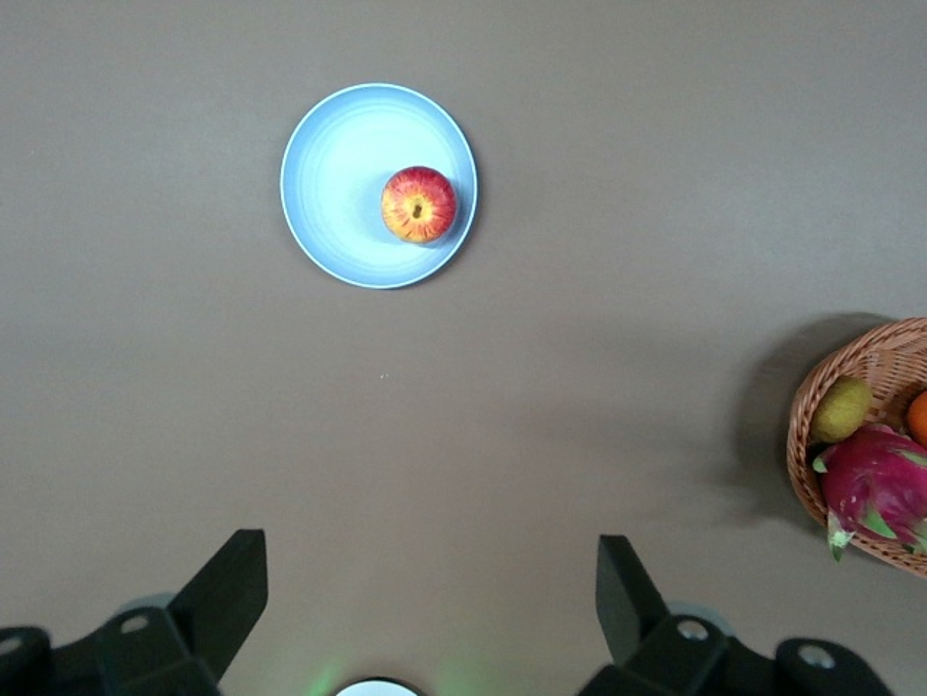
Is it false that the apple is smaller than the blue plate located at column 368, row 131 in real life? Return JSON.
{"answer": "no"}
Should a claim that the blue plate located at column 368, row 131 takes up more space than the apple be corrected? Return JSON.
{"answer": "no"}
